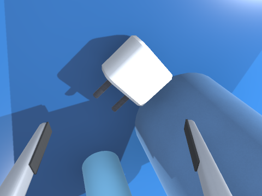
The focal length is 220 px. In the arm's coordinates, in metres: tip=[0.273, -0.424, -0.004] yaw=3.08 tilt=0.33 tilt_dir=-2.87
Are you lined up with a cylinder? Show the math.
Cylinder: at (105, 177)
Where the gripper would land: (102, 88)
Gap right in the picture: about -0.010 m
Gap up in the picture: about -0.065 m
Picture right, in the arm's axes = (cos(yaw), sin(yaw)) = (cos(3.08), sin(3.08)) = (-0.998, 0.062)
Picture up, in the arm's axes = (-sin(yaw), cos(yaw)) = (-0.062, -0.998)
Move = gap right * picture right + gap up * picture up = -0.010 * (-0.998, 0.062) + (-0.065) * (-0.062, -0.998) = (0.014, 0.064) m
Target = tip + move = (0.273, -0.424) + (0.014, 0.064) = (0.287, -0.360) m
Distance to move = sqrt(0.014^2 + 0.064^2) = 0.066 m
Lined up (within 0.02 m)? 0.066 >= 0.02, so no
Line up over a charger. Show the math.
Charger: at (134, 73)
Where the gripper would land: (102, 88)
Gap right in the picture: about 0.018 m
Gap up in the picture: about 0.021 m
Picture right, in the arm's axes = (cos(yaw), sin(yaw)) = (cos(3.08), sin(3.08)) = (-0.998, 0.062)
Picture up, in the arm's axes = (-sin(yaw), cos(yaw)) = (-0.062, -0.998)
Move = gap right * picture right + gap up * picture up = 0.018 * (-0.998, 0.062) + 0.021 * (-0.062, -0.998) = (-0.019, -0.020) m
Target = tip + move = (0.273, -0.424) + (-0.019, -0.020) = (0.254, -0.444) m
Distance to move = sqrt((-0.019)^2 + (-0.020)^2) = 0.028 m
Lined up before the move (within 0.02 m)? 0.028 >= 0.02, so no
